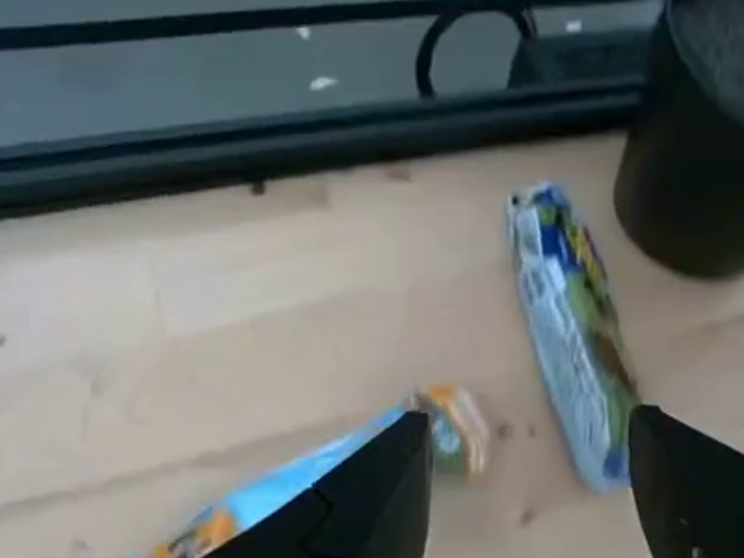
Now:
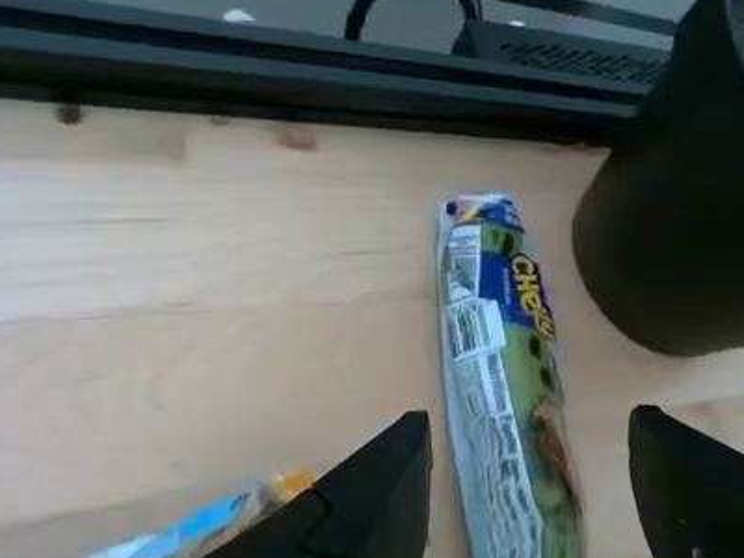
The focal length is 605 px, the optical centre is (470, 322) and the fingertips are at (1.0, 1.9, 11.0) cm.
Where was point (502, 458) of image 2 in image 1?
[574, 362]
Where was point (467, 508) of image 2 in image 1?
[556, 402]
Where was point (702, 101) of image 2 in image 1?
[666, 88]
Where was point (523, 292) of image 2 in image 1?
[577, 249]
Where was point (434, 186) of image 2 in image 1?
[501, 186]
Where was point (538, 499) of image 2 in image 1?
[602, 385]
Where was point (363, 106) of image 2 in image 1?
[437, 141]
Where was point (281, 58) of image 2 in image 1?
[378, 119]
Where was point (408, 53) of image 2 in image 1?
[463, 97]
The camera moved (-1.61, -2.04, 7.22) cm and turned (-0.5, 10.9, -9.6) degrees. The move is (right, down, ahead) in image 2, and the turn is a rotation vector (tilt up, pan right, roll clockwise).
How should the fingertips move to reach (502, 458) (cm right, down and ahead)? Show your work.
Match in image 1: (574, 362)
Lens distortion: small
Without the rotation = (574, 362) rotated by (0.5, -10.9, 9.6) degrees = (451, 363)
Parallax in y = 363 − 458 = -95 px
Pixels from centre = 363 − 322 = 41 px
Depth = (focal length × move down − pixels from centre × move ahead) / parallax = (605 × (-2.04) − 41 × 7.22) / (-95) = (-1234.2 − 296.02) / (-95) = -1530.22 / (-95) = 16.1 cm
Right of the camera = (x − centre x) × depth / focal length = (502 − 470) × 16.1 / 605 = 0.9 cm
Down from the camera = (y − centre y) × depth / focal length = (458 − 322) × 16.1 / 605 = 3.6 cm
Offset = (right, down, depth) − fingertips = (0.9, 3.6, 16.1) − (1.0, 1.9, 11.0) = (-0.1, 1.7, 5.1) cm
Between the fingers? no
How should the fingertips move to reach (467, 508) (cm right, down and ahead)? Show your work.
Match in image 1: (556, 402)
Lens distortion: small
Without the rotation = (556, 402) rotated by (0.5, -10.9, 9.6) degrees = (427, 400)
Parallax in y = 400 − 508 = -108 px
Pixels from centre = 400 − 322 = 78 px
Depth = (focal length × move down − pixels from centre × move ahead) / parallax = (605 × (-2.04) − 78 × 7.22) / (-108) = (-1234.2 − 563.16) / (-108) = -1797.36 / (-108) = 16.6 cm
Right of the camera = (x − centre x) × depth / focal length = (467 − 470) × 16.6 / 605 = -0.1 cm
Down from the camera = (y − centre y) × depth / focal length = (508 − 322) × 16.6 / 605 = 5.1 cm
Offset = (right, down, depth) − fingertips = (-0.1, 5.1, 16.6) − (1.0, 1.9, 11.0) = (-1.1, 3.2, 5.6) cm
Between the fingers? no
